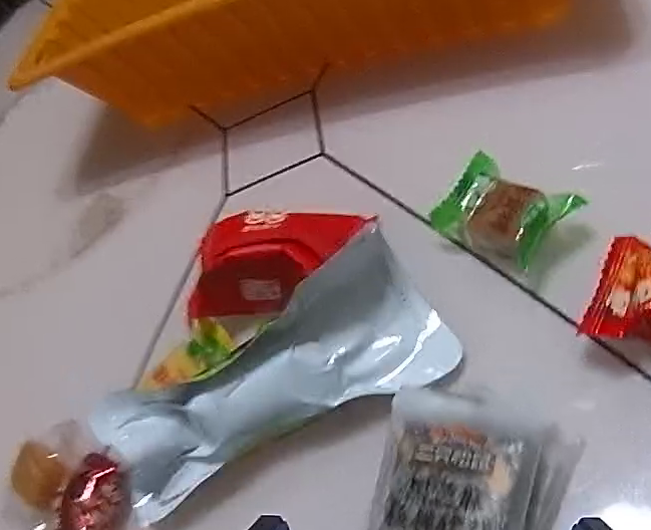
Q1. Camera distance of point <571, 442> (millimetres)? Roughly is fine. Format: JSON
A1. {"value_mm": 192}

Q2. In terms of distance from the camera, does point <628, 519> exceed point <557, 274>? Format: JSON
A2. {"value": false}

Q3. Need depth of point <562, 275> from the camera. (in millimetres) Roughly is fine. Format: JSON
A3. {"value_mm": 224}

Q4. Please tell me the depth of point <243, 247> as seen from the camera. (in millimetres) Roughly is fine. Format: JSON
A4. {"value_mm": 248}

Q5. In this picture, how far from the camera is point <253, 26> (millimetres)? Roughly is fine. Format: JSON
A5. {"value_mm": 307}

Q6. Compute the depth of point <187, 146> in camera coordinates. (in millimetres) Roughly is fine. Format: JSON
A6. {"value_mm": 352}

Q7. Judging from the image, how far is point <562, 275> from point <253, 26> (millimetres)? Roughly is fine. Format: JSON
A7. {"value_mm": 169}

